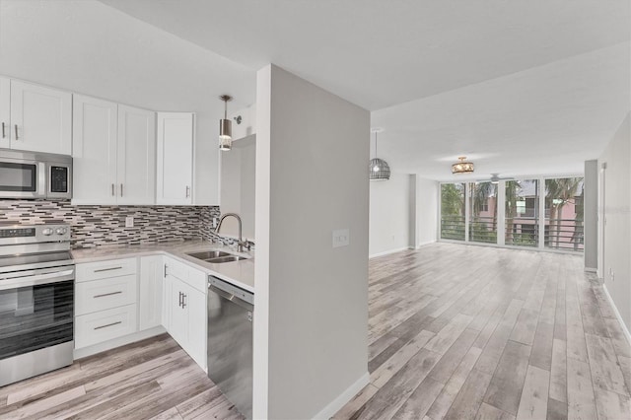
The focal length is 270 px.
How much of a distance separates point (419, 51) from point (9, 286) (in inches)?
128

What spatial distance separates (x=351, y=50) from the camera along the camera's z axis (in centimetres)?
139

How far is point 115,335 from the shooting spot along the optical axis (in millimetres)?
2615

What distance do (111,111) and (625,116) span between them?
563 centimetres

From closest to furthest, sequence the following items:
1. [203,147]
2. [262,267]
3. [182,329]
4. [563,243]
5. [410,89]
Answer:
[262,267], [410,89], [182,329], [203,147], [563,243]

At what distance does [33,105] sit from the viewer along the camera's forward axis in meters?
2.39

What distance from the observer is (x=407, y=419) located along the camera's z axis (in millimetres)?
1842

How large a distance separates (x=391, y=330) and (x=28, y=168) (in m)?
3.86

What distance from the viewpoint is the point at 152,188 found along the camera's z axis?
3.11m

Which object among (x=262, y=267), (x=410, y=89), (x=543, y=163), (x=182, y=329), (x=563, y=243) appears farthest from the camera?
(x=563, y=243)

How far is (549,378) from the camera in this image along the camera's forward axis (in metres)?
2.28

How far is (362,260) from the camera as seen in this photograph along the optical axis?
7.14 feet

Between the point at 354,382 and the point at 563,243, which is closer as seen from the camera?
the point at 354,382

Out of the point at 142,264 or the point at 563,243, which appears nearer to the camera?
the point at 142,264

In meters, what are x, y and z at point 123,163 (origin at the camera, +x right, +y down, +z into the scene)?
(-2.05, -0.50, 2.93)

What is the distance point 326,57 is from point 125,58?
1517 mm

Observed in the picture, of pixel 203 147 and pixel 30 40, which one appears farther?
pixel 203 147

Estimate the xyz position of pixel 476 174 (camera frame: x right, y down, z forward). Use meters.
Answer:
(4.93, -1.10, 8.38)

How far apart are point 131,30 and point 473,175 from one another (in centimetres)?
960

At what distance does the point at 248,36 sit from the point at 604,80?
2861mm

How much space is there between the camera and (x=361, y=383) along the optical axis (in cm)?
214

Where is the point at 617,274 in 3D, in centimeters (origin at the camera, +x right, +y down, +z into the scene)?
(397, 85, 360)

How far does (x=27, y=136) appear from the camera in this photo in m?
2.38
